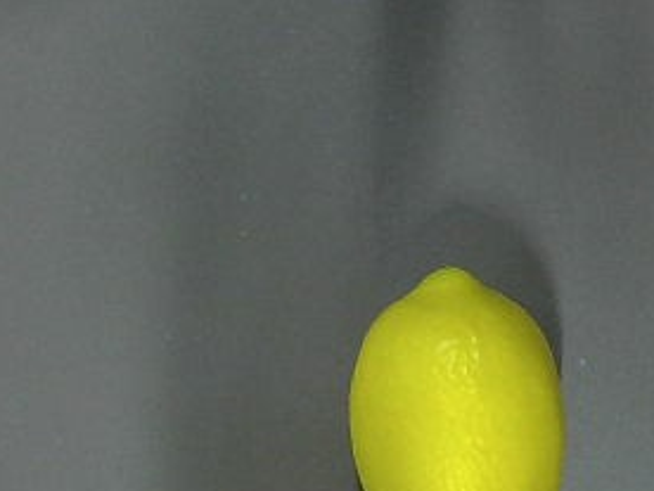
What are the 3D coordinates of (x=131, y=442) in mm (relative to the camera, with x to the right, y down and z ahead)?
(-67, 68, 385)

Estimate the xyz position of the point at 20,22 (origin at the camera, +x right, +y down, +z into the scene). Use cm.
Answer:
(-10.7, -7.8, 38.5)

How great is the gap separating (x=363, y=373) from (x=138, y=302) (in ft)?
0.319

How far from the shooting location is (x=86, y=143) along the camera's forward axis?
0.383m

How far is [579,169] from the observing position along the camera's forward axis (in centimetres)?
35.7

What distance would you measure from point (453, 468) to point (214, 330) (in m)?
0.107

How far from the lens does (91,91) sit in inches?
15.05

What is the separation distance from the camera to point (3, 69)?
387mm

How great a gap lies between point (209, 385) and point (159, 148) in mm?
83

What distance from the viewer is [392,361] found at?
0.316 meters

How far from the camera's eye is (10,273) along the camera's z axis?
0.389m

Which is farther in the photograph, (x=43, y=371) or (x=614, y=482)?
(x=43, y=371)

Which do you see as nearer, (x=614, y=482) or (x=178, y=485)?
(x=614, y=482)

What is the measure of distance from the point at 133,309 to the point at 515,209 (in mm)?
135

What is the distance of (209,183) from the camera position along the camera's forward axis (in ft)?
1.236

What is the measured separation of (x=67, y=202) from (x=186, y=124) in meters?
0.050

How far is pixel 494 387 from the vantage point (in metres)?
0.309

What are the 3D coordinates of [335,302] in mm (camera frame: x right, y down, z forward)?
(3, 19, 371)

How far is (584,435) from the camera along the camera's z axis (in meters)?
0.360

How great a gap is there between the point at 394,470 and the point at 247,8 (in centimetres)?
16.3
